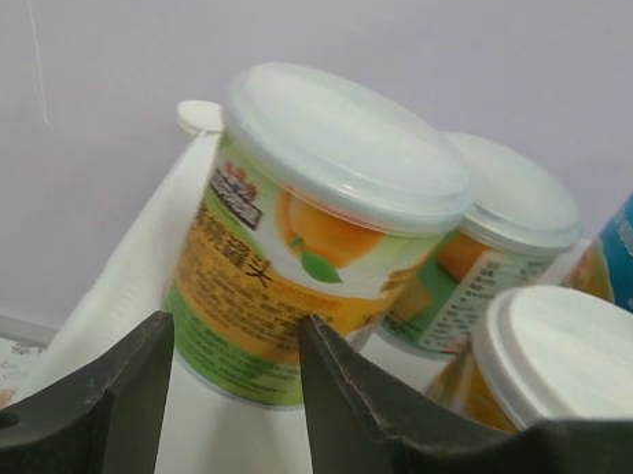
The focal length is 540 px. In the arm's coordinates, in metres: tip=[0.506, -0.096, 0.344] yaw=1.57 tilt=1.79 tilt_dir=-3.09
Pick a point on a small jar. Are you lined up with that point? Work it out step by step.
Small jar: at (552, 351)
Where the gripper would land if lowered straight down: (207, 395)
Offset right in the picture ≈ 0.062 m
Offset up in the picture ≈ -0.030 m, after correcting for the viewing angle (in raw pixels, the point is above the landing spot)
Picture right, in the arm's axes = (cos(yaw), sin(yaw)) = (cos(1.57), sin(1.57)) = (0.001, 1.000)
Picture up, in the arm's axes = (-sin(yaw), cos(yaw)) = (-1.000, 0.001)
Move = offset right × picture right + offset up × picture up = 0.062 × (0.001, 1.000) + (-0.030) × (-1.000, 0.001) = (0.030, 0.062) m
Goal = tip + move = (0.506, -0.096) + (0.030, 0.062) = (0.536, -0.034) m
Length of the move = √(0.030² + 0.062²) = 0.069 m
Lined up (within 0.02 m)? 0.069 ≥ 0.02, so no
